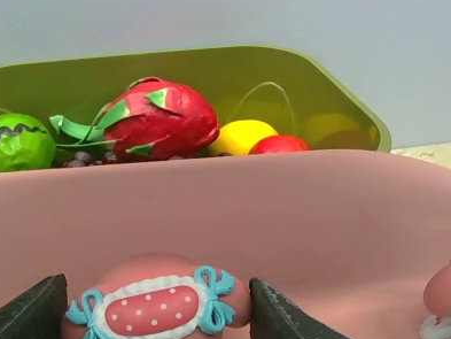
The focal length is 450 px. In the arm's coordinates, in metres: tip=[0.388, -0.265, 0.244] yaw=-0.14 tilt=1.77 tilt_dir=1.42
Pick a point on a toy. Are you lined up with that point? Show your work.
Toy: pixel (154, 320)
Where the gripper would land, going straight down: (158, 291)
Gap right in the picture ≈ 0.001 m
Gap up in the picture ≈ -0.025 m
Picture right, in the arm's axes = (cos(yaw), sin(yaw)) = (cos(-0.14), sin(-0.14)) = (0.990, -0.140)
Picture up, in the arm's axes = (-sin(yaw), cos(yaw)) = (0.140, 0.990)
Move = gap right × picture right + gap up × picture up = 0.001 × (0.990, -0.140) + (-0.025) × (0.140, 0.990) = (-0.003, -0.025) m
Target = tip + move = (0.388, -0.265) + (-0.003, -0.025) = (0.385, -0.290) m
Distance to move = √((-0.003)² + (-0.025)²) = 0.025 m
Lined up (within 0.02 m)? 0.025 ≥ 0.02, so no
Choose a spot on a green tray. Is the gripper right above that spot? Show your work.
Green tray: pixel (72, 87)
Where the gripper would land, going straight down: (158, 291)
Gap right in the picture ≈ -0.114 m
Gap up in the picture ≈ 0.391 m
Picture right, in the arm's axes = (cos(yaw), sin(yaw)) = (cos(-0.14), sin(-0.14)) = (0.990, -0.140)
Picture up, in the arm's axes = (-sin(yaw), cos(yaw)) = (0.140, 0.990)
Move = gap right × picture right + gap up × picture up = -0.114 × (0.990, -0.140) + 0.391 × (0.140, 0.990) = (-0.058, 0.403) m
Target = tip + move = (0.388, -0.265) + (-0.058, 0.403) = (0.330, 0.138) m
Distance to move = √((-0.058)² + 0.403²) = 0.407 m
Lined up (within 0.02 m)? 0.407 ≥ 0.02, so no
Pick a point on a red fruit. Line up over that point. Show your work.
Red fruit: pixel (275, 144)
Where the gripper would land, going straight down: (158, 291)
Gap right in the picture ≈ 0.103 m
Gap up in the picture ≈ 0.300 m
Picture right, in the arm's axes = (cos(yaw), sin(yaw)) = (cos(-0.14), sin(-0.14)) = (0.990, -0.140)
Picture up, in the arm's axes = (-sin(yaw), cos(yaw)) = (0.140, 0.990)
Move = gap right × picture right + gap up × picture up = 0.103 × (0.990, -0.140) + 0.300 × (0.140, 0.990) = (0.144, 0.283) m
Target = tip + move = (0.388, -0.265) + (0.144, 0.283) = (0.532, 0.018) m
Distance to move = √(0.144² + 0.283²) = 0.318 m
Lined up already (within 0.02 m)? 0.318 ≥ 0.02, so no
